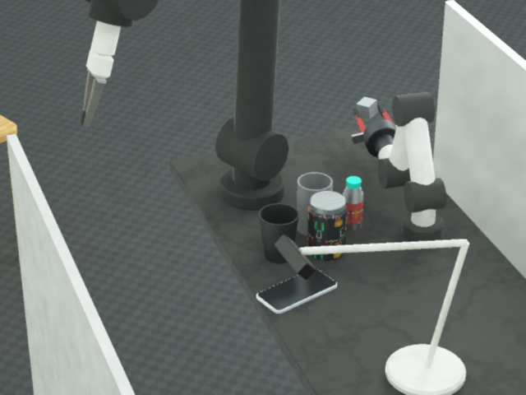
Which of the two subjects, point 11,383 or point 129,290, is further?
point 129,290

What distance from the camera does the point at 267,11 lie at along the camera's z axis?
9.226ft

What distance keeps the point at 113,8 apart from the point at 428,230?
82.5 cm

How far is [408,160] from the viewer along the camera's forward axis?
2925 millimetres

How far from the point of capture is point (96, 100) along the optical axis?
2565 mm

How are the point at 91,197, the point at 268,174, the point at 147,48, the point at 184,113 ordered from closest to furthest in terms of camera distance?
the point at 268,174, the point at 91,197, the point at 184,113, the point at 147,48

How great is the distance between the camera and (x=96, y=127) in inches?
194.95

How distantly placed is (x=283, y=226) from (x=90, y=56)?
0.520 m

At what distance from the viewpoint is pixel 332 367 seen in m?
2.553

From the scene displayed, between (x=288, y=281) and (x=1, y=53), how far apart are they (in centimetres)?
297.7

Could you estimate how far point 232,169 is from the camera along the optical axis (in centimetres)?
308.1

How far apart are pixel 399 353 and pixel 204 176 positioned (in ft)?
2.484

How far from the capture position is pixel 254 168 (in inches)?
115.68

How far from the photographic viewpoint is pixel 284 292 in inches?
107.72

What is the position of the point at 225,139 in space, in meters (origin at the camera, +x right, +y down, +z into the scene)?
(-0.079, -0.123, 2.979)

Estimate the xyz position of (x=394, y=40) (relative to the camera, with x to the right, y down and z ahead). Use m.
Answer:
(0.520, -0.621, 5.566)

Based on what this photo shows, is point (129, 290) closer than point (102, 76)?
No

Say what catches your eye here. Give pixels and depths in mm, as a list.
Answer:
- jar [326,222]: 2789 mm
- block [367,108]: 3165 mm
